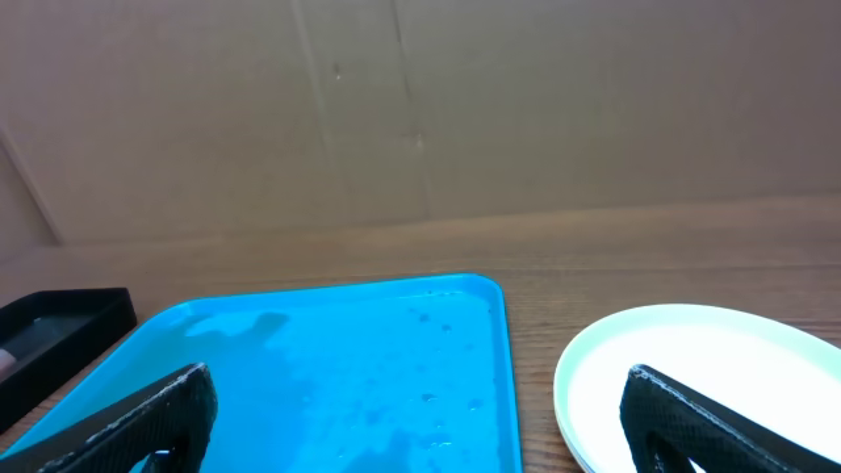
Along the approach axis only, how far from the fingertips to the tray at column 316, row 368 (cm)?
About 23.2 cm.
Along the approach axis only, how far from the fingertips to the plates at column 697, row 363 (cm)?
About 16.9 cm.
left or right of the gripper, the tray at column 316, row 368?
Left.
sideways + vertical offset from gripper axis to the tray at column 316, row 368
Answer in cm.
Left by 9.4 cm; down by 20.3 cm.
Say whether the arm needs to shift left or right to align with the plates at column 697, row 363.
Right.
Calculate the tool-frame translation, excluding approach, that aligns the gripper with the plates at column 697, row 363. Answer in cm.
Right by 20.2 cm; down by 14.0 cm.
